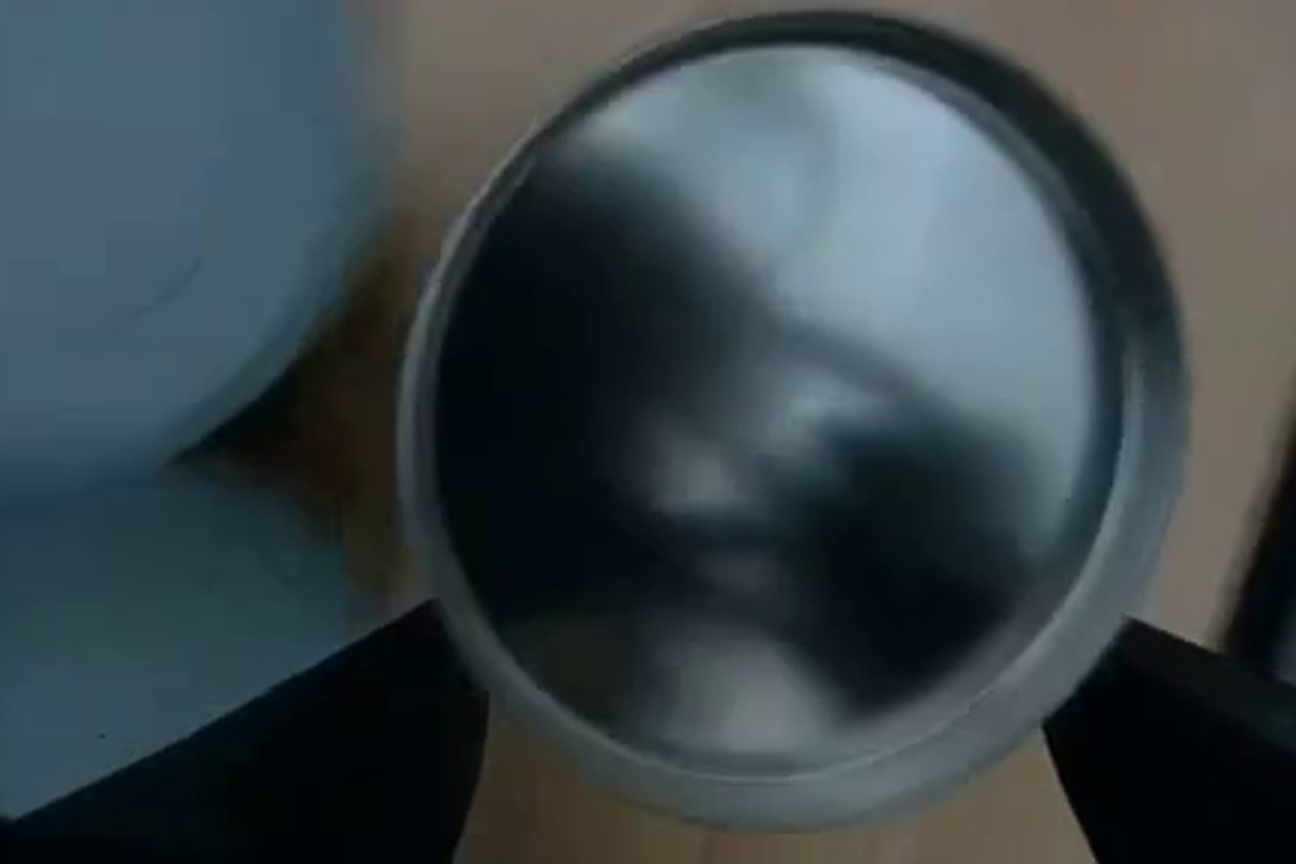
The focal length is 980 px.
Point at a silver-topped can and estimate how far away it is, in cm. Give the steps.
Location: (790, 415)
Endpoints: (510, 162), (1082, 674)
Span in the image = √((1082 - 510)² + (674 - 162)²) = 768 px
Actual span ≈ 6.2 cm
Depth = focal length × actual span / span in the image = 980 × 6.2 / 768 = 7.9 cm
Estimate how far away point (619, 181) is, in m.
0.076
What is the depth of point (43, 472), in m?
0.086
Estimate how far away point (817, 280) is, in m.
0.077
